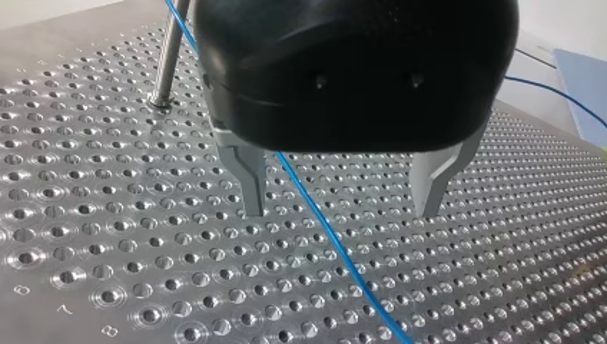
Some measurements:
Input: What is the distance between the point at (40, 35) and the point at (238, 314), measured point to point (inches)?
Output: 11.4 inches
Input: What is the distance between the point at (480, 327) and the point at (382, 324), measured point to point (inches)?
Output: 2.8 inches
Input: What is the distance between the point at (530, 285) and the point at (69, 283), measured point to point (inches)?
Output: 12.0 inches
